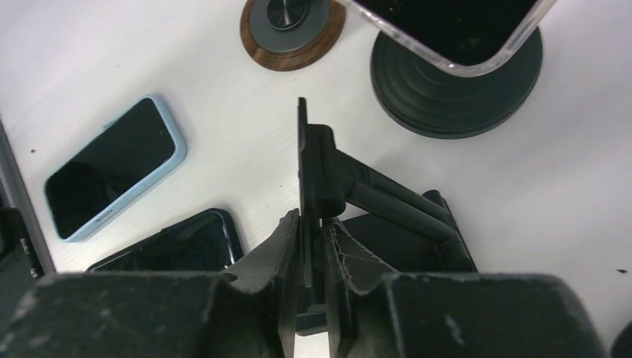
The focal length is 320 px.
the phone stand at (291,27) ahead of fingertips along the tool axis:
180 millimetres
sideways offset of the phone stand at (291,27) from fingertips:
18 millimetres left
